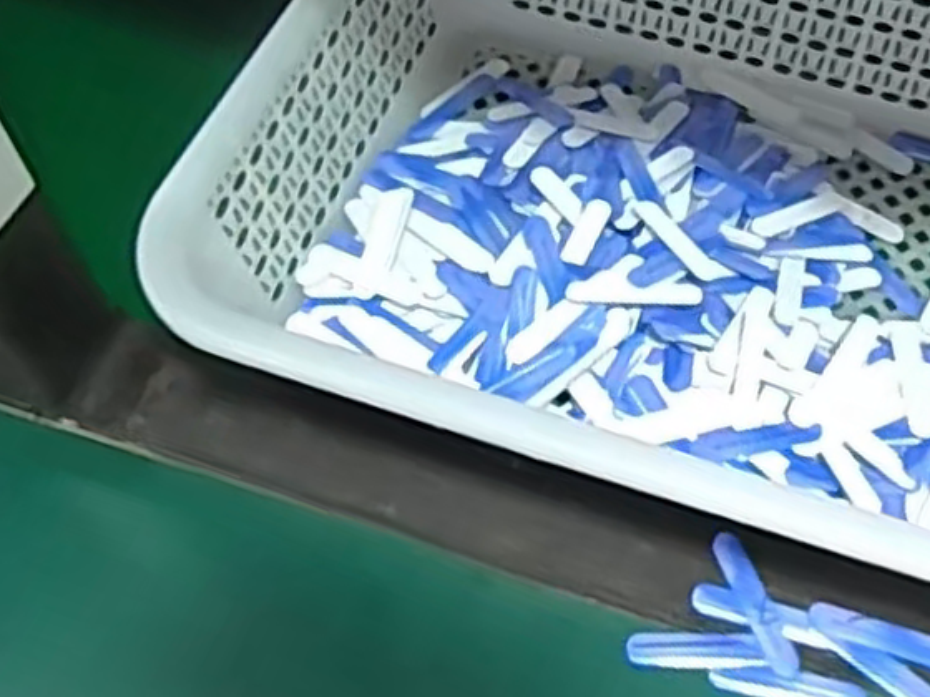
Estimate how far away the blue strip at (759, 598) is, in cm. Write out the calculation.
Edges: (719, 534), (791, 679)
Actual span ≈ 5.5 cm
Span in the image = √((791 - 719)² + (679 - 534)²) = 162 px
Focal length ≈ 1100 px
Distance from the camera = focal length × actual span / span in the image = 1100 × 5.5 / 162 = 37.3 cm
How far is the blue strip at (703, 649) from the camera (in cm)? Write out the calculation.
Edges: (625, 651), (761, 651)
Actual span ≈ 4.5 cm
Span in the image = 761 - 625 = 136 px
Distance from the camera = focal length × actual span / span in the image = 1100 × 4.5 / 136 = 36.4 cm
